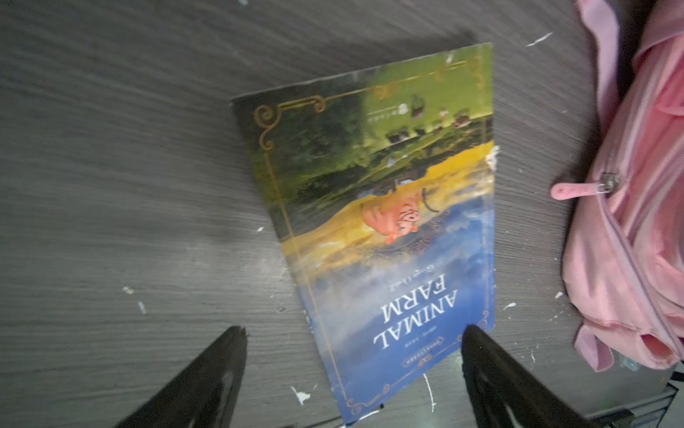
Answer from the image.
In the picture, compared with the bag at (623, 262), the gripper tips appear lower.
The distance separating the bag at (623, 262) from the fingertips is 10 inches.
